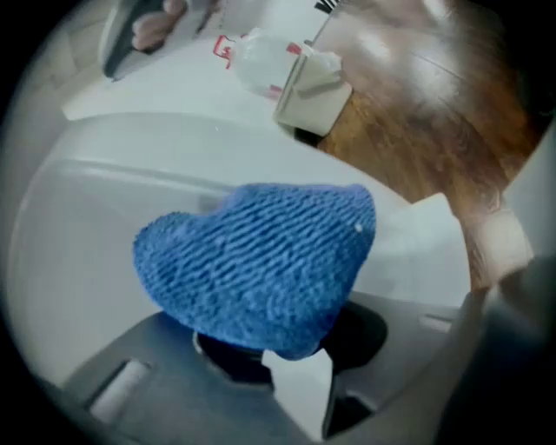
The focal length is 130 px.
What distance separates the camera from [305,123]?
371mm

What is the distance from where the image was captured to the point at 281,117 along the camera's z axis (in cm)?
36.1

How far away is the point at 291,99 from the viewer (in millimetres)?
298

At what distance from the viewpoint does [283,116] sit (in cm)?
35.3
